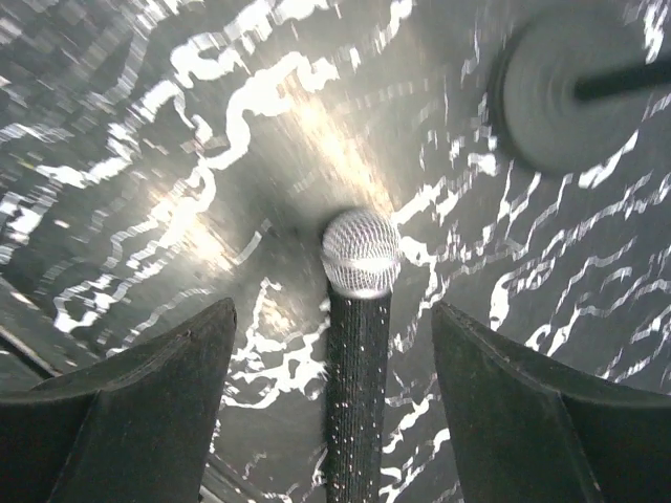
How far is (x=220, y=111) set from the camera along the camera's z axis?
25.1 centimetres

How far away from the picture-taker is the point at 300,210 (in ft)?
0.891

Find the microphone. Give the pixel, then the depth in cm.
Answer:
[355, 367], 26.5 cm

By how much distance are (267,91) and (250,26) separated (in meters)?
0.038

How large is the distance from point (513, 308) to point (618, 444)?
0.277 metres

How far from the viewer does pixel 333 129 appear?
0.864ft

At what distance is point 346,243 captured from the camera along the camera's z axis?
9.39 inches

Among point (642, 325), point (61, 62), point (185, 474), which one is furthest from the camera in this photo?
point (642, 325)

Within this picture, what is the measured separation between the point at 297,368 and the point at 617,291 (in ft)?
0.843

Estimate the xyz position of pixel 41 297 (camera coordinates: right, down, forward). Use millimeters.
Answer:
(-189, 27, 261)

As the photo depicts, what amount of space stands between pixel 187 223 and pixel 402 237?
143 millimetres

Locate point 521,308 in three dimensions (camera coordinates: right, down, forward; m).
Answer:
(0.141, 0.040, 0.312)

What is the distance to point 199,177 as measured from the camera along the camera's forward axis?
0.847 ft

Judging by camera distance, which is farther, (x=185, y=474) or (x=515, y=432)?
(x=185, y=474)

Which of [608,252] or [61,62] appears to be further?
[608,252]

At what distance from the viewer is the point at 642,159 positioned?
29.9cm

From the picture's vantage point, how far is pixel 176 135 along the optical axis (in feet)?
0.823

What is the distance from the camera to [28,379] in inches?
10.81
